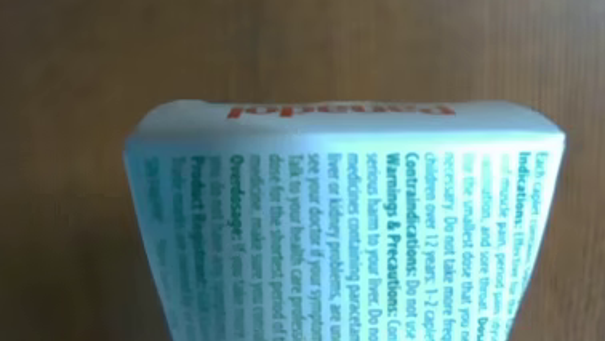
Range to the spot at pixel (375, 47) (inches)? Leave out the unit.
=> 7.4
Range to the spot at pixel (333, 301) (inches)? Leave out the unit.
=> 2.4
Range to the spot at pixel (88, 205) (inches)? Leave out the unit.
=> 8.3
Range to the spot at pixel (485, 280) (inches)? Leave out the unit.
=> 2.3
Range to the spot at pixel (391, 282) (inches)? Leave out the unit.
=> 2.3
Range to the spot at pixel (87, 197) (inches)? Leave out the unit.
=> 8.2
